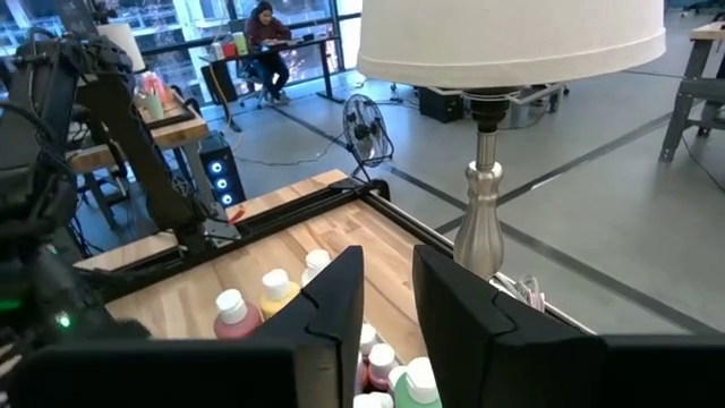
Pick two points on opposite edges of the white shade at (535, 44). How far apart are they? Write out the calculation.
Physical size: about 21.7 cm
Edge pixels: (360, 44), (664, 44)
Size in pixels = 664 - 360 = 304 px
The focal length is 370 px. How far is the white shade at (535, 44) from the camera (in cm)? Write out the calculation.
Distance from the camera = focal length * physical size / size in pixels = 370 * 21.7 / 304 = 26.4 cm
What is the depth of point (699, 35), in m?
2.17
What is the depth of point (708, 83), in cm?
220.8
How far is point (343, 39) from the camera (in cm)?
503.6
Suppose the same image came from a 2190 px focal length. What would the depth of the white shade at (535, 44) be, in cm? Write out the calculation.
Distance from the camera = focal length * physical size / size in pixels = 2190 * 21.7 / 304 = 156.3 cm
